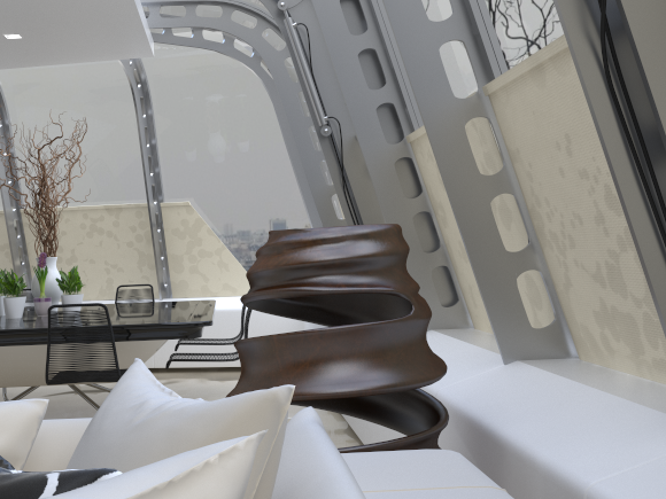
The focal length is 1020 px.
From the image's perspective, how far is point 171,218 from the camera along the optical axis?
1033 centimetres

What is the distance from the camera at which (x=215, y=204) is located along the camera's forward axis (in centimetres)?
1030

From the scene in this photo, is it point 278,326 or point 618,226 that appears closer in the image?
point 618,226

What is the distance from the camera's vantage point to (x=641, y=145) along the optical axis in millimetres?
2216

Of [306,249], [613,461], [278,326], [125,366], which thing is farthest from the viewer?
[278,326]

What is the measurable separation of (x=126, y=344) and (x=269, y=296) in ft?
12.4

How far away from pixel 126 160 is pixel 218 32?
5.87ft

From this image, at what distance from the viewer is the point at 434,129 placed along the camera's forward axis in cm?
375

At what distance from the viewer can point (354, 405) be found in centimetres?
339

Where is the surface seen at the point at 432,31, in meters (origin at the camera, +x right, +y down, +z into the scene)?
(0.36, -0.80, 3.75)

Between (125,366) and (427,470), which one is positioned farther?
(125,366)

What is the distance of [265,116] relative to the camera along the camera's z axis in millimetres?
9987

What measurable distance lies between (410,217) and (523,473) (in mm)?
2721

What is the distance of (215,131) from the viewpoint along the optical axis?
1009cm

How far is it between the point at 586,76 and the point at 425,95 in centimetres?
155

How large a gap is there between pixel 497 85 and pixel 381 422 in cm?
122

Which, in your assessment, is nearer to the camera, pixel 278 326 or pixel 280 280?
pixel 280 280

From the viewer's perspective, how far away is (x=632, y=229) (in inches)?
88.2

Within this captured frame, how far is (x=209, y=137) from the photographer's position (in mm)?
10113

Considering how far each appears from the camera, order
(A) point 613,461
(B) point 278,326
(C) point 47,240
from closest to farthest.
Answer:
(A) point 613,461
(C) point 47,240
(B) point 278,326

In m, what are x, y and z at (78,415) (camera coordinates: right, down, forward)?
(-1.90, 1.24, 7.48)

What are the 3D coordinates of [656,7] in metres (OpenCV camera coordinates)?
(0.66, -0.50, 2.15)

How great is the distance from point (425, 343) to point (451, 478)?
911 millimetres
